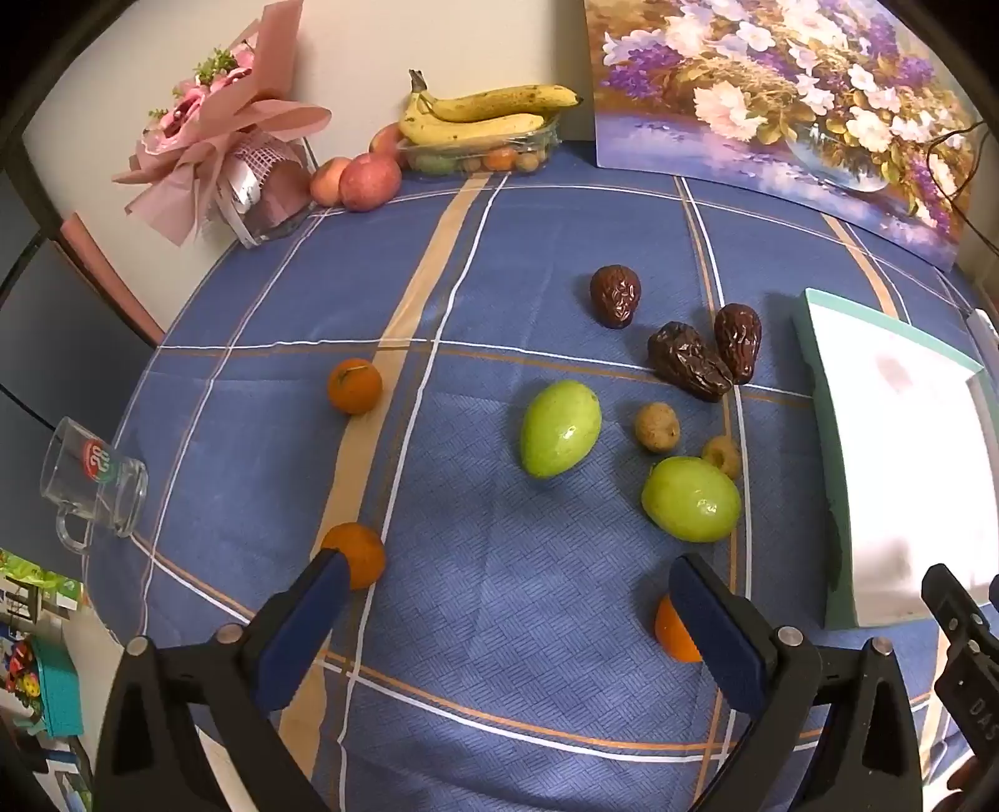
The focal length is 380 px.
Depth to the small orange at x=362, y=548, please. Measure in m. 0.176 m.
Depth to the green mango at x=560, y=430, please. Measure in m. 0.181 m.
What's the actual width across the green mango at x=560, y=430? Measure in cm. 3.7 cm.
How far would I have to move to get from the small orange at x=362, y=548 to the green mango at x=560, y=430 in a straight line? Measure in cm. 11.3 cm.
